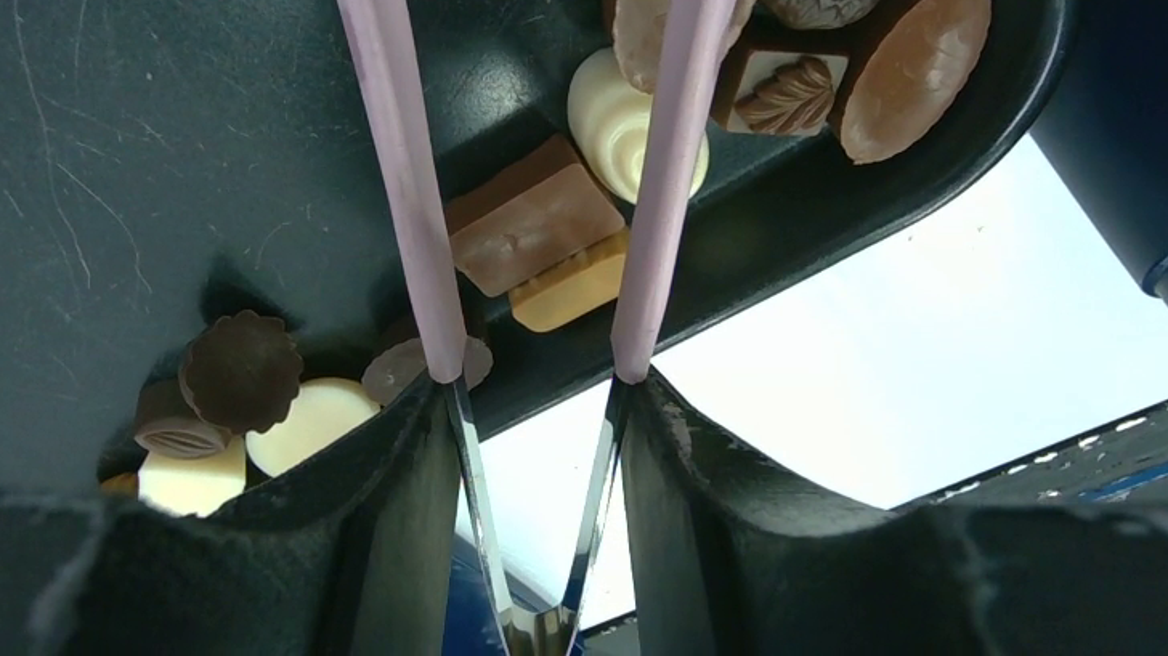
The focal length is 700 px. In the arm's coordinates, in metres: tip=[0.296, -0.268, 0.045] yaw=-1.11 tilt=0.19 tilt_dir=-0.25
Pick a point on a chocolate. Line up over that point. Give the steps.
Chocolate: at (541, 214)
Where the gripper would land: (532, 310)
Gap right in the picture ~ 0.002 m
Gap up in the picture ~ 0.027 m
Picture right, in the arm's axes = (cos(yaw), sin(yaw)) = (cos(-1.11), sin(-1.11)) = (0.445, -0.896)
Picture up, in the arm's axes = (-sin(yaw), cos(yaw)) = (0.896, 0.445)
Move = gap right * picture right + gap up * picture up = 0.002 * (0.445, -0.896) + 0.027 * (0.896, 0.445) = (0.025, 0.010) m
New position = tip + move = (0.296, -0.268) + (0.025, 0.010) = (0.321, -0.258) m
Length of the move = sqrt(0.025**2 + 0.010**2) = 0.027 m
Lined up to begin with (within 0.02 m)? 0.027 >= 0.02, so no
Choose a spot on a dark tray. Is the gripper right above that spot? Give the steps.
Dark tray: at (121, 186)
Where the gripper would land: (532, 310)
Gap right in the picture ~ -0.084 m
Gap up in the picture ~ 0.031 m
Picture right, in the arm's axes = (cos(yaw), sin(yaw)) = (cos(-1.11), sin(-1.11)) = (0.445, -0.896)
Picture up, in the arm's axes = (-sin(yaw), cos(yaw)) = (0.896, 0.445)
Move = gap right * picture right + gap up * picture up = -0.084 * (0.445, -0.896) + 0.031 * (0.896, 0.445) = (-0.010, 0.089) m
New position = tip + move = (0.296, -0.268) + (-0.010, 0.089) = (0.286, -0.179) m
Length of the move = sqrt((-0.010)**2 + 0.089**2) = 0.090 m
Lined up (within 0.02 m)? 0.090 >= 0.02, so no
